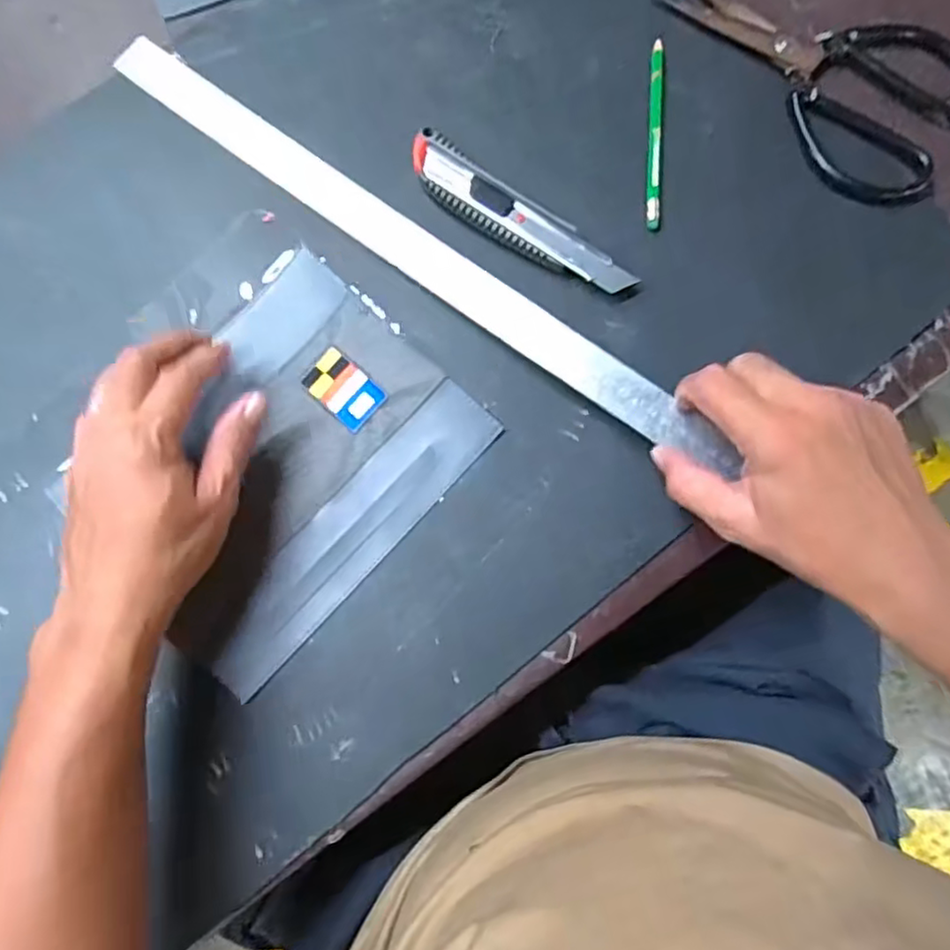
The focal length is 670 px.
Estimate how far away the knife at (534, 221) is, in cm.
42.6
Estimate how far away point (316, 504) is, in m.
0.40
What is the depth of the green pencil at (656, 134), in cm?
44.1
